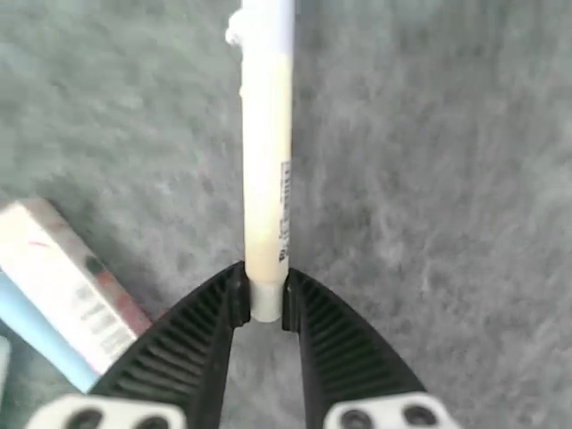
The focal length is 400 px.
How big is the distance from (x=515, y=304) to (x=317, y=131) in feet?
0.300

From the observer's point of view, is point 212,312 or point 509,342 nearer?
point 212,312

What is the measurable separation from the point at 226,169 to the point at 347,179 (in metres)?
0.039

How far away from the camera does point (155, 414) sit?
72 mm

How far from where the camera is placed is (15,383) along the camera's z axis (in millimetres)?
129

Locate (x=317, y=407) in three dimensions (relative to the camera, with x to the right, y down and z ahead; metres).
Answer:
(0.005, 0.039, 0.082)

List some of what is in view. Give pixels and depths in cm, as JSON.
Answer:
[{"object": "slim white pen", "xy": [268, 161], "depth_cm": 10.3}]

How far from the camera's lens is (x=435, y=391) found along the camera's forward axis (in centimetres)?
14.2

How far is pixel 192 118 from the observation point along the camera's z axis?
12.4cm

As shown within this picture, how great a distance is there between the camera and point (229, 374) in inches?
5.30

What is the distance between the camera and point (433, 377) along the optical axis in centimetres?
14.1

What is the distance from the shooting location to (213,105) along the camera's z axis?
0.124 meters

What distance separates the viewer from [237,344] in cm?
13.4

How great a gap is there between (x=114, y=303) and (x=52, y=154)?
0.049m

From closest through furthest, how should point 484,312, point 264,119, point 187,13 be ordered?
point 264,119
point 187,13
point 484,312

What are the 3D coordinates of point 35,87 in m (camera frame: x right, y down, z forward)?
(-0.077, -0.038, 0.119)

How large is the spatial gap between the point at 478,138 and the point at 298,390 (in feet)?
0.337

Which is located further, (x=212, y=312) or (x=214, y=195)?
(x=214, y=195)
